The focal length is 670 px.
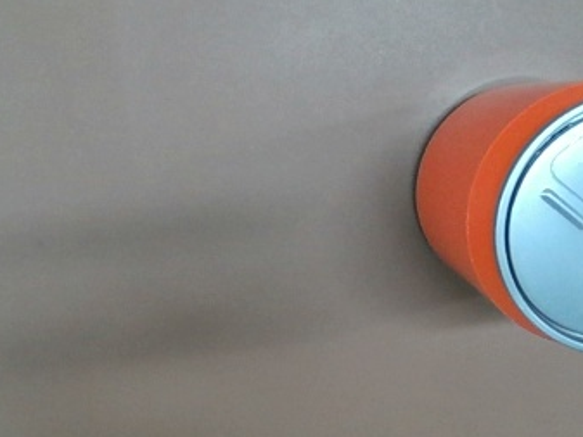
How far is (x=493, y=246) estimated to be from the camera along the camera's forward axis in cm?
42.1

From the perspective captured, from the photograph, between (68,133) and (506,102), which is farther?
(68,133)

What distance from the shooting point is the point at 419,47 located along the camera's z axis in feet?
1.927

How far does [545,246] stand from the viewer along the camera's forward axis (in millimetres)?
418

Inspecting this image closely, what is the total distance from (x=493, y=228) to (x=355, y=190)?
0.674ft

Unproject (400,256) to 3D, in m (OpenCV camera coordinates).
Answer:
(0.100, 0.036, 0.621)

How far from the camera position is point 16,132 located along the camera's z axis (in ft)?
1.958

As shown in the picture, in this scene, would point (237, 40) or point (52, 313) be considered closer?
point (237, 40)

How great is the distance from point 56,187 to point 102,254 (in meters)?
0.074

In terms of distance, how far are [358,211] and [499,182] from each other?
20.6 cm

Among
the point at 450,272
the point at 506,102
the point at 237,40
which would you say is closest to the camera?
the point at 506,102

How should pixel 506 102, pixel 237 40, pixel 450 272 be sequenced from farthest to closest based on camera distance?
pixel 450 272 > pixel 237 40 > pixel 506 102

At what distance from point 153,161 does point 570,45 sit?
1.242 feet

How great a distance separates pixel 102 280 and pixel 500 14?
427mm

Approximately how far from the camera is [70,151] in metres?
0.600

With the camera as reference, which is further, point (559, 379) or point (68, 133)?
point (559, 379)

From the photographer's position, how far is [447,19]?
584 millimetres

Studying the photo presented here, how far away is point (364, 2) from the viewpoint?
580 millimetres

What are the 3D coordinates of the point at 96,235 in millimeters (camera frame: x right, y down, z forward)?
(-181, 16, 614)

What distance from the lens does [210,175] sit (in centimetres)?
60.5

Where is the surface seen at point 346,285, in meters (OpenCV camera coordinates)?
(0.051, 0.063, 0.625)

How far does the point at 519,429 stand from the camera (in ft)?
2.142

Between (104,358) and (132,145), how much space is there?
0.207 metres
